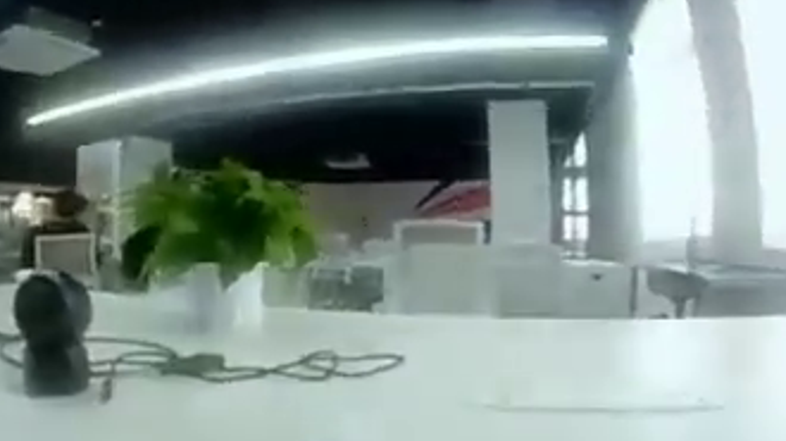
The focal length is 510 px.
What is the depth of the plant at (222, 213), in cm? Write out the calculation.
Physical span ≈ 20.8 cm
Edge pixels: (219, 166), (229, 285)
Span in the image = √((229 − 219)² + (285 − 166)²) = 119 px
Depth = focal length × physical span ÷ span in the image = 510 × 20.8 ÷ 119 = 89.1 cm
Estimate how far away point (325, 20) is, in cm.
337.6
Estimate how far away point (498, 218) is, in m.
4.493
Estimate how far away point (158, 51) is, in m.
3.668
